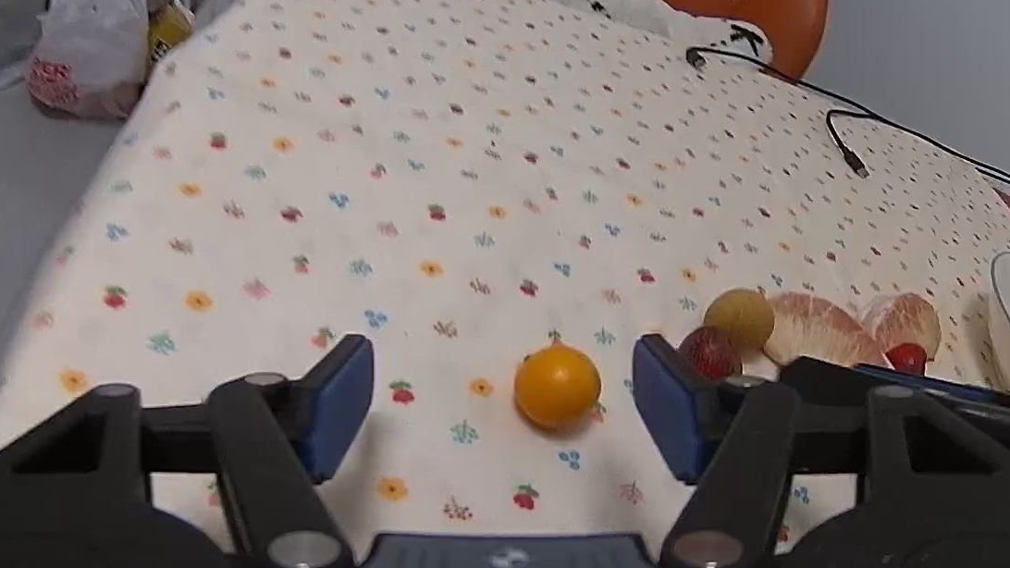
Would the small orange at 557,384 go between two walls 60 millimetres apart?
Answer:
Yes.
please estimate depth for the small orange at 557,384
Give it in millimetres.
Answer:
193
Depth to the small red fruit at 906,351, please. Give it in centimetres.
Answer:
26.9
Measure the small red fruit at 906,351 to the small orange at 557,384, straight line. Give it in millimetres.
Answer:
184
